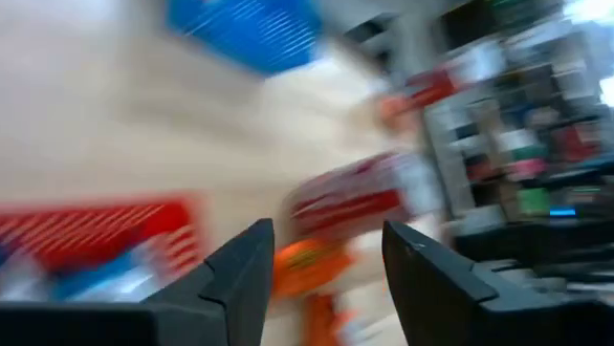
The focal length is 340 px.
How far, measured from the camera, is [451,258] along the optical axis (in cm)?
7.7

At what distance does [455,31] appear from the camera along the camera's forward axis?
183.18 inches

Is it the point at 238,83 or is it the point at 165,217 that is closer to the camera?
the point at 165,217

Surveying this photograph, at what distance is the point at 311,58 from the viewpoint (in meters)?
0.347

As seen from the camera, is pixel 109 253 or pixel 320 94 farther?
pixel 320 94

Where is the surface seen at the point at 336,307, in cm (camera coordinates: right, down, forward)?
(2.8, 12.5, 31.4)

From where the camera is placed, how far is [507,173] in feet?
5.187

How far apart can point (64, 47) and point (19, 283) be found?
15.3 cm

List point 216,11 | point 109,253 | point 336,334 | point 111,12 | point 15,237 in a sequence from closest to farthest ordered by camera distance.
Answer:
point 15,237 → point 109,253 → point 111,12 → point 216,11 → point 336,334

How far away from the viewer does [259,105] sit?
345 millimetres

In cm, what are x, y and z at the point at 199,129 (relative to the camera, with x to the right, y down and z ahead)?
(-8.8, -3.6, 27.8)

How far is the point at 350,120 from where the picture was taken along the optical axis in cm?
48.9

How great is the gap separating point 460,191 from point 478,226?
10.5 cm

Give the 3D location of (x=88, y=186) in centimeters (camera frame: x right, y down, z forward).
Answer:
(-13.2, 0.8, 20.1)

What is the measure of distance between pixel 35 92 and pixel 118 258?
112mm

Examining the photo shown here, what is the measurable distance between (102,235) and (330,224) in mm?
190

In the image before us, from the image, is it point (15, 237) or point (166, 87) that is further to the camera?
point (166, 87)

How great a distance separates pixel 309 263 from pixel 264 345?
0.075 meters

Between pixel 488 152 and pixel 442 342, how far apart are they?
1743 millimetres

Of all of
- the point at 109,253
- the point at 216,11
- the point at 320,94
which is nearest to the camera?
the point at 109,253

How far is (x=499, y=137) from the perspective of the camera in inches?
65.43

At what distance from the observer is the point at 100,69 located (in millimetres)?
227

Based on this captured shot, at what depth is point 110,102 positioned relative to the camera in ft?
0.742
